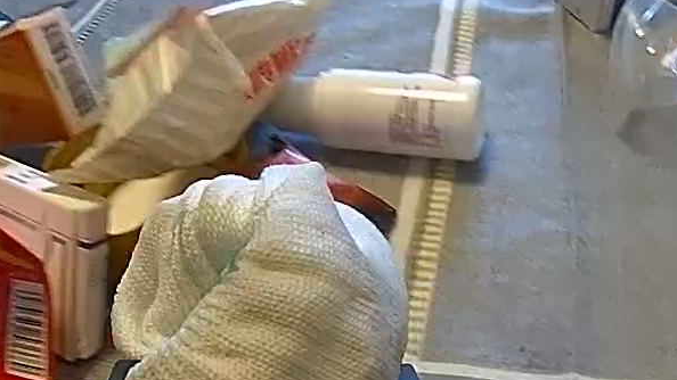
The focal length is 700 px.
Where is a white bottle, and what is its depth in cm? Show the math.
Position in the image: (400, 114)
Edge pixels: (373, 151), (379, 72)
Apparent size = √((379 - 373)² + (151 - 72)²) = 79 px
Physical size ≈ 2.9 cm
Distance = focal length · physical size / apparent size = 700 · 2.9 / 79 = 25.7 cm
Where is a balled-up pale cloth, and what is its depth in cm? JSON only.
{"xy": [261, 298], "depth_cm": 9.3}
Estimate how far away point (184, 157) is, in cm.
20.6
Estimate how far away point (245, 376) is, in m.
0.091
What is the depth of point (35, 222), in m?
0.210
